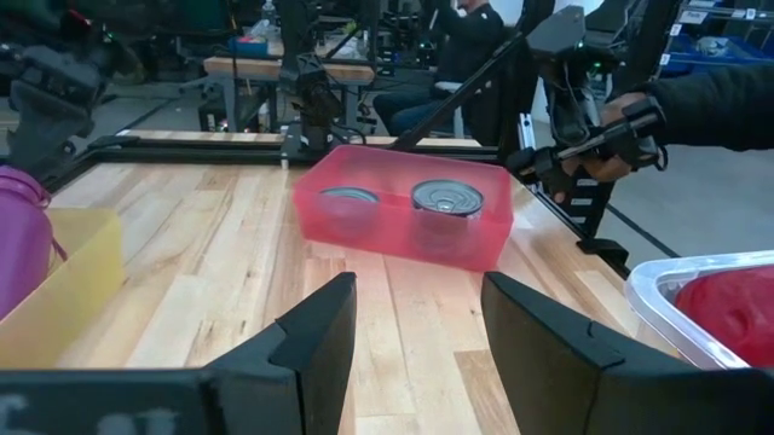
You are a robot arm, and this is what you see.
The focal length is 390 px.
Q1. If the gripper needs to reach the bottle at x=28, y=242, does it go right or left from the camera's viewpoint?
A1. Left.

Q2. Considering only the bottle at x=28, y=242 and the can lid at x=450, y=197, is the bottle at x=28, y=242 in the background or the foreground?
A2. The foreground.

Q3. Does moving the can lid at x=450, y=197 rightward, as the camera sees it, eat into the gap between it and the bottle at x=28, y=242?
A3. No.

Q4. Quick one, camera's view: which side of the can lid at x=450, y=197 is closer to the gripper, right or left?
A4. Left.

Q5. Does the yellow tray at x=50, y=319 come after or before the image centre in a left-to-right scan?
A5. Before.

